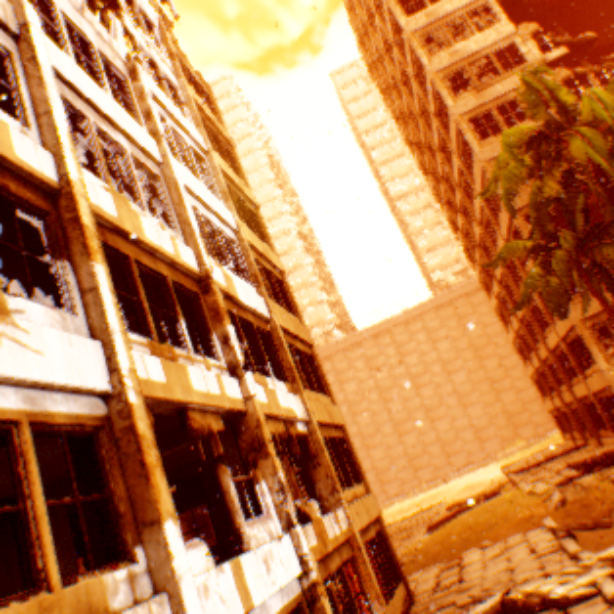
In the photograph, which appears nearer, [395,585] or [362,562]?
[362,562]

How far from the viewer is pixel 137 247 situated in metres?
11.0

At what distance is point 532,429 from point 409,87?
4370 cm

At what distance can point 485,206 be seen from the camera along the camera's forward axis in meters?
35.9

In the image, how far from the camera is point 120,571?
6.87 meters

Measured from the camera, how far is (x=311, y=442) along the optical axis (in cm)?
1717

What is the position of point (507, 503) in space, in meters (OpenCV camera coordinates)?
(8.58, 8.23, 28.10)

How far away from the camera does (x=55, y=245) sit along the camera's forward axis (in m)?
8.37

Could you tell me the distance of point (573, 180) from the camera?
1992 centimetres

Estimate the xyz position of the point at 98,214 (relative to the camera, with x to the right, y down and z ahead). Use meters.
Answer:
(-3.26, -1.49, 9.67)

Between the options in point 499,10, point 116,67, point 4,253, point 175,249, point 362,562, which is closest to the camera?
point 4,253

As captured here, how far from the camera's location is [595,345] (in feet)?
93.5

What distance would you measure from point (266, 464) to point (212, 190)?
990cm

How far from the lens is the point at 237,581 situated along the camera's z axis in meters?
9.13

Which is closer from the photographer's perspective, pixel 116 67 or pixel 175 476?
pixel 116 67

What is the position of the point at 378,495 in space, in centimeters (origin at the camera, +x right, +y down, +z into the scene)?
(795, 2064, 7324)

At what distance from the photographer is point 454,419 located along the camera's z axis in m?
72.7

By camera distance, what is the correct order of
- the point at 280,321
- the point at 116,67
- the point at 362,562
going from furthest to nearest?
1. the point at 280,321
2. the point at 362,562
3. the point at 116,67

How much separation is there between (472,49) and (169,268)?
2713cm

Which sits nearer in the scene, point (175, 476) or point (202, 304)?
point (202, 304)

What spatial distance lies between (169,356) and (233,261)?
788cm

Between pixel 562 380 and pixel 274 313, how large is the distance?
83.5 ft

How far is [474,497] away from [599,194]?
2674cm
